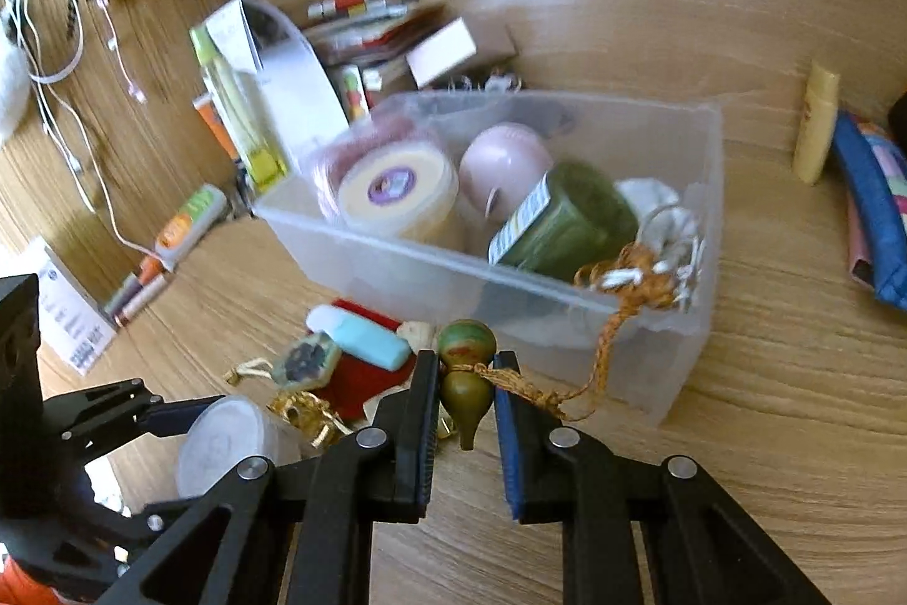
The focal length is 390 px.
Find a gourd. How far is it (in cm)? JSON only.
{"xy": [466, 375], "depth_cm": 11.0}
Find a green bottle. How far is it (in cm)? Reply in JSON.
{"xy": [562, 222], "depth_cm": 12.5}
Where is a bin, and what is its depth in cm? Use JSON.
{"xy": [400, 260], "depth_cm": 16.6}
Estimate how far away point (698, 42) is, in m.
0.235
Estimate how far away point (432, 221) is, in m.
0.194
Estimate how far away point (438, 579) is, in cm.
12.3
